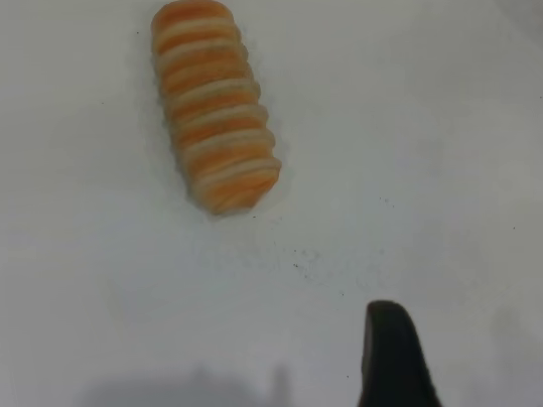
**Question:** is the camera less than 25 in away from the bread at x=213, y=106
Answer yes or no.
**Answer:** yes

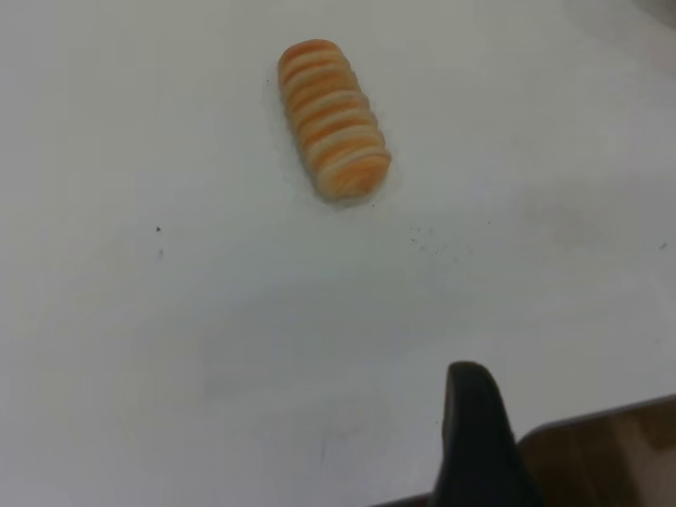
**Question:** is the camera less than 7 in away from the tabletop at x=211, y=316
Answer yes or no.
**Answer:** no

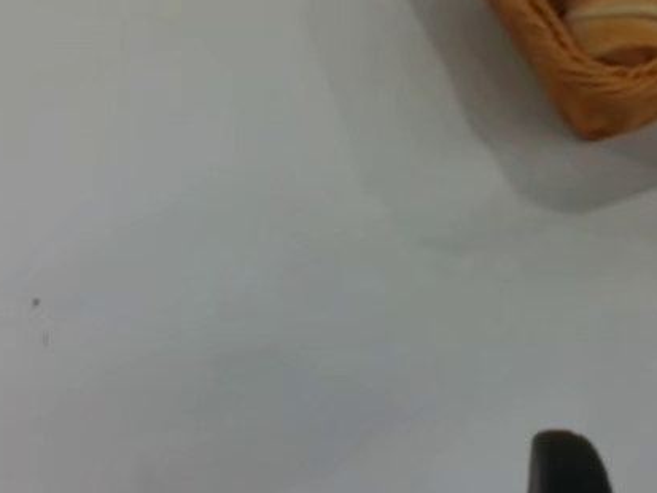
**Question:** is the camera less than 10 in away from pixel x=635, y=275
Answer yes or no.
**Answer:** no

